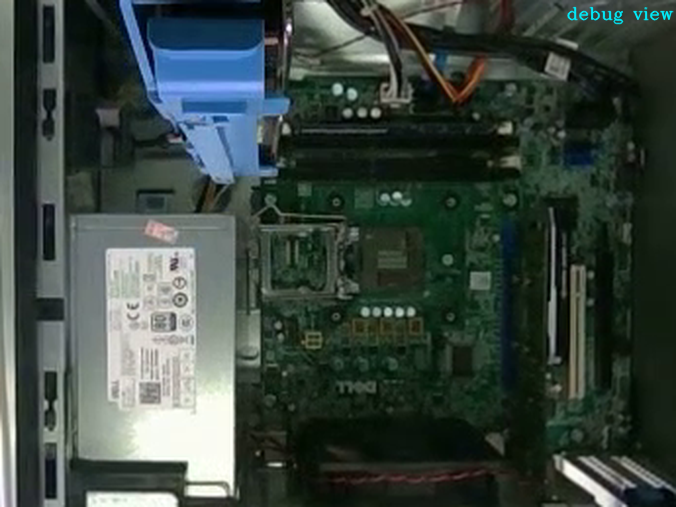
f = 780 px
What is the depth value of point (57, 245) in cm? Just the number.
35.1
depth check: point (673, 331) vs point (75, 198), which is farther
point (673, 331)
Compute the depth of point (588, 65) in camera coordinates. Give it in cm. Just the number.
46.2
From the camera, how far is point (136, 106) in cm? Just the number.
49.4
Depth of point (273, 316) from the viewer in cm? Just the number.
50.7
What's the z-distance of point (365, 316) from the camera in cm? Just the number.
50.6
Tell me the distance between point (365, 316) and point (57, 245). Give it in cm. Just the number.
21.8
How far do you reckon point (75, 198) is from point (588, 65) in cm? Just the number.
29.9
